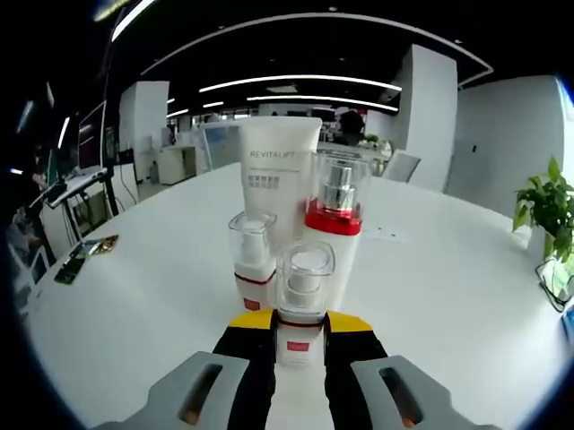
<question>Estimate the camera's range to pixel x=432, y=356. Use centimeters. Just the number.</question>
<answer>12.8</answer>
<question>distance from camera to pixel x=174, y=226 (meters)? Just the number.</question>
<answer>0.335</answer>
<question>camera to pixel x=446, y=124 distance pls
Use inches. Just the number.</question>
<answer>64.9</answer>
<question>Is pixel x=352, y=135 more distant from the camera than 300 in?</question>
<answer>No.</answer>
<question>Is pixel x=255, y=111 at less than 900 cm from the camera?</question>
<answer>Yes.</answer>
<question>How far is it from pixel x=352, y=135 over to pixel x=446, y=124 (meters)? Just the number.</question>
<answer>1.912</answer>
